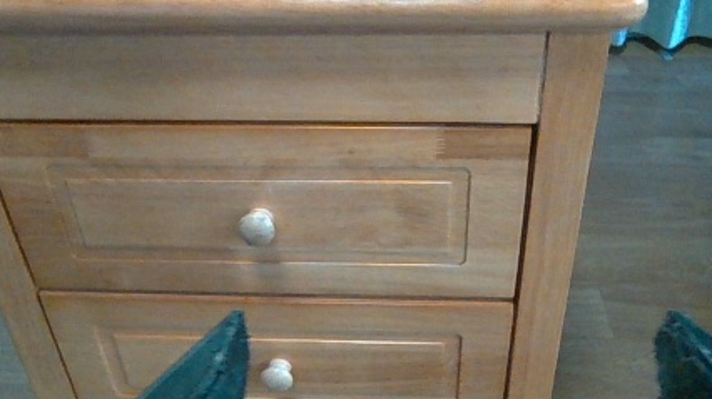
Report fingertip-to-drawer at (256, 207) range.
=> 0.382 m
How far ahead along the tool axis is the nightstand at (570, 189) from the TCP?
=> 0.309 m
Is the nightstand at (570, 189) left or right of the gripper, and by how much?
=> Right by 0.114 m
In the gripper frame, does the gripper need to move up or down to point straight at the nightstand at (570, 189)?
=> Down
